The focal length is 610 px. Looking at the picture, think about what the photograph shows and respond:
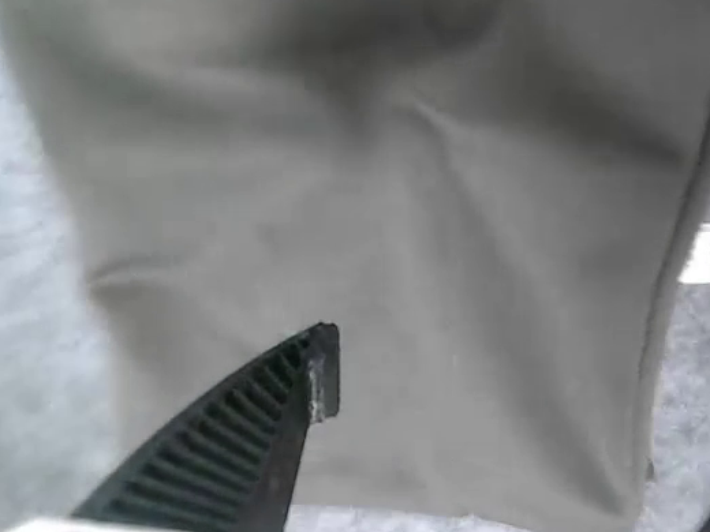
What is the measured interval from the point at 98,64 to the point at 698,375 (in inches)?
7.34

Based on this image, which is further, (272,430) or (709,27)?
(709,27)

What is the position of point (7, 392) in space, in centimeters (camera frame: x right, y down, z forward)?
(-11.1, 4.0, 20.5)

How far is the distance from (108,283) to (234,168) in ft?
0.176

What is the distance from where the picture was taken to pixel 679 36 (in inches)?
5.55

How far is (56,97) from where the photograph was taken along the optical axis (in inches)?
6.47

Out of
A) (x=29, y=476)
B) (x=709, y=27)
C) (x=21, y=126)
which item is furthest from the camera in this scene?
(x=29, y=476)

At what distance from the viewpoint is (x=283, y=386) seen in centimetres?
11.2

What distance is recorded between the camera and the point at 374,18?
148 millimetres

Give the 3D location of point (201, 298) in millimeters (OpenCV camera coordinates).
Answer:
(-45, 9, 184)

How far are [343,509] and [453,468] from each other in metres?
0.041

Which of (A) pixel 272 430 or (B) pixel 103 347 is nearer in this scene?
(A) pixel 272 430

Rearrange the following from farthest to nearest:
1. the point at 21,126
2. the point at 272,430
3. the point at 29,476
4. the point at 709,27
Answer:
the point at 29,476 > the point at 21,126 > the point at 709,27 > the point at 272,430

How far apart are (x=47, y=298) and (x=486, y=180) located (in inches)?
5.26

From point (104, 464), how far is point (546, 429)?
0.478 feet

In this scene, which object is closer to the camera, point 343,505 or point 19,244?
point 19,244

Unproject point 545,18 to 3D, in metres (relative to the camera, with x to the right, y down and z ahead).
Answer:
(0.045, -0.059, 0.143)

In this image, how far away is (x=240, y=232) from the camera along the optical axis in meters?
0.174

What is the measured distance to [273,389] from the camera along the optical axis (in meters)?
0.113

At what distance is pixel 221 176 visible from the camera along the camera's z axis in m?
0.168

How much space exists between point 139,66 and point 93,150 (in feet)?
0.089

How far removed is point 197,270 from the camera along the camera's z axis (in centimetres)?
18.0

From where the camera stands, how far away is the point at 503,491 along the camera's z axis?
20.2cm
